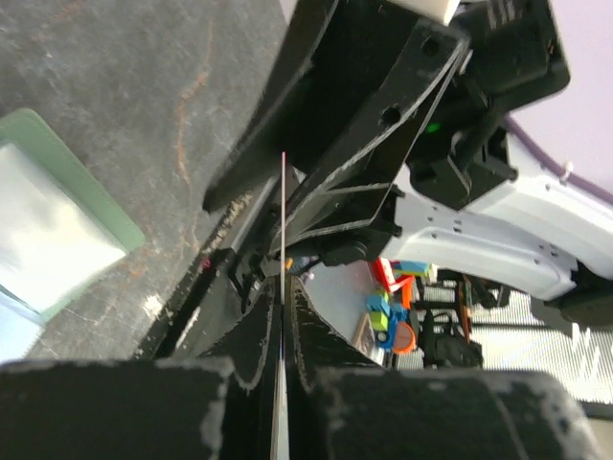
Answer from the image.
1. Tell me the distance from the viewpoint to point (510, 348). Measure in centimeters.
About 436.2 cm from the camera.
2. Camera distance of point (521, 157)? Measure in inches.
13.1 in from the camera.
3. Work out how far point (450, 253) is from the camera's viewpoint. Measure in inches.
16.8 in, roughly.
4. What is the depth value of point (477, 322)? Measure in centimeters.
It's 445.5 cm away.
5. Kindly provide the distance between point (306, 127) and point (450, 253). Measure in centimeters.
They're about 26.5 cm apart.
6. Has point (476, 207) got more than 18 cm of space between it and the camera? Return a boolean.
True
